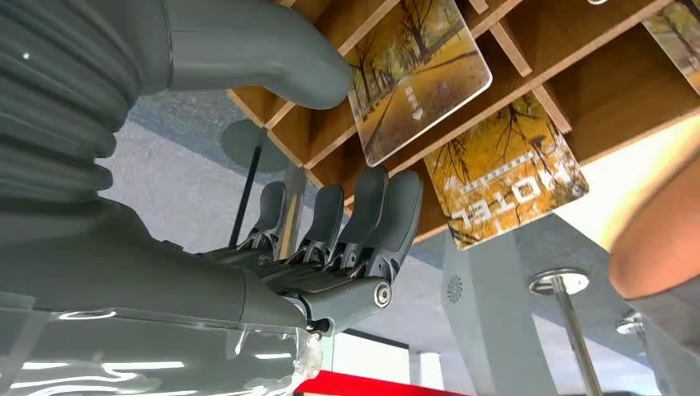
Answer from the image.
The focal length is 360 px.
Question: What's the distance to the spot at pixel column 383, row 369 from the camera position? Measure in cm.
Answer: 287.2 centimetres

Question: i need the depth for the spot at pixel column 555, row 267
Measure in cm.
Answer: 200.4 centimetres

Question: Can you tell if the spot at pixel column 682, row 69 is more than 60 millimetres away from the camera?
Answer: yes

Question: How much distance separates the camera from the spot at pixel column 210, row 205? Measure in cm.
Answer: 157.8 centimetres

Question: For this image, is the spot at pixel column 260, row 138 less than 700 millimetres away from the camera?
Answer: no

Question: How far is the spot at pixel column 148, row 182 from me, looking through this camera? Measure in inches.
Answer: 58.1 inches

